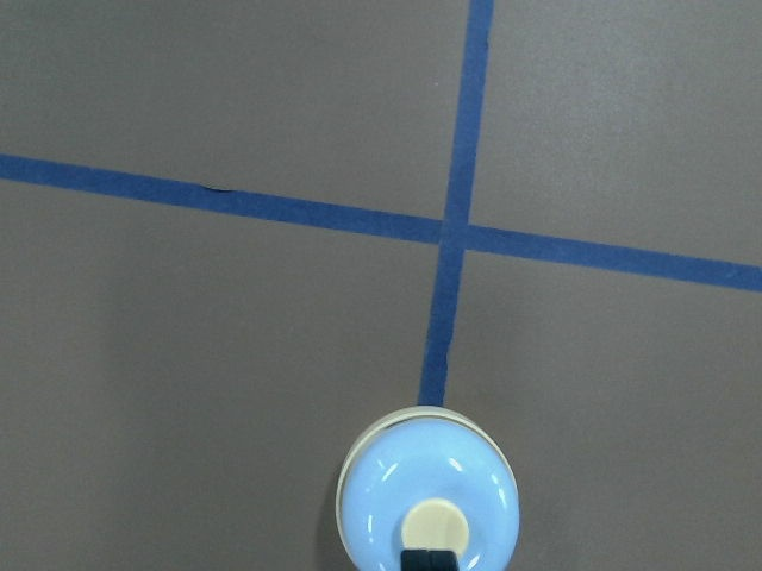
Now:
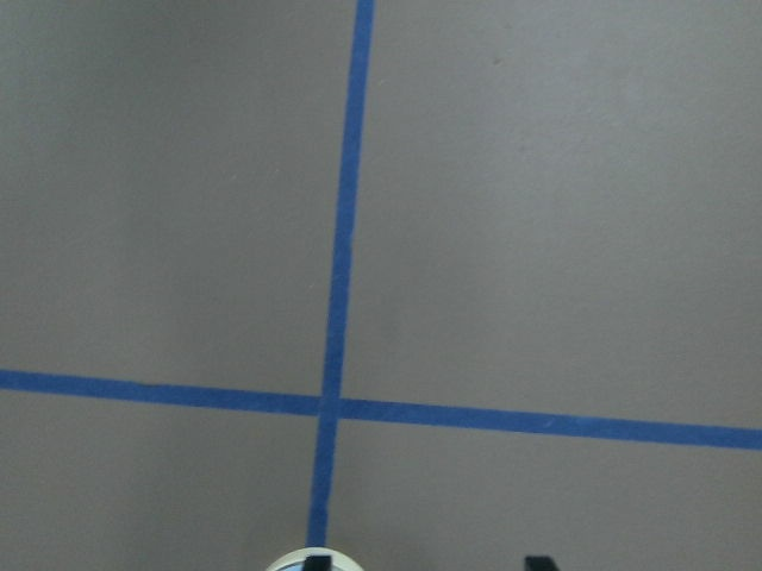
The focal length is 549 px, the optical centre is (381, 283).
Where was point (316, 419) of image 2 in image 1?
[436, 248]
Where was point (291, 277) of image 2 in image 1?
[412, 71]
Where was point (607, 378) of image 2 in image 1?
out of view
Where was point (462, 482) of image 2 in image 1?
[619, 338]
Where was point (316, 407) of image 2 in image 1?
[436, 233]
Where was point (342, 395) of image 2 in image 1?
[471, 221]
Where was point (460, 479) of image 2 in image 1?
[616, 334]
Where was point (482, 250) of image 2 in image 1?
[655, 59]
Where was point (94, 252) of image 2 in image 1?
[155, 20]
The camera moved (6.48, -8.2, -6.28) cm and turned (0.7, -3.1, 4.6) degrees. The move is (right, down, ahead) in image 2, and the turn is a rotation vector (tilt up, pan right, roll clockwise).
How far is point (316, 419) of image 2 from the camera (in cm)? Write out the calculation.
Same point in image 1: (436, 248)
Lens distortion: small
Without the rotation = (436, 248) rotated by (-0.7, 3.1, -4.6) degrees = (463, 249)
Disparity in y = 249 - 419 = -170 px
Pixels from centre = 249 - 283 = -34 px
Depth = (focal length * move down - pixels from centre * move ahead) / disparity = (549 * (-8.2) - (-34) * (-6.28)) / (-170) = (-4501.8 - 213.52) / (-170) = -4715.32 / (-170) = 27.7 cm
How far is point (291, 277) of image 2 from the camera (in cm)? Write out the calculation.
Same point in image 1: (412, 71)
Lens distortion: small
Without the rotation = (412, 71) rotated by (-0.7, 3.1, -4.6) degrees = (425, 75)
Disparity in y = 75 - 277 = -202 px
Pixels from centre = 75 - 283 = -208 px
Depth = (focal length * move down - pixels from centre * move ahead) / disparity = (549 * (-8.2) - (-208) * (-6.28)) / (-202) = (-4501.8 - 1306.24) / (-202) = -5808.04 / (-202) = 28.8 cm
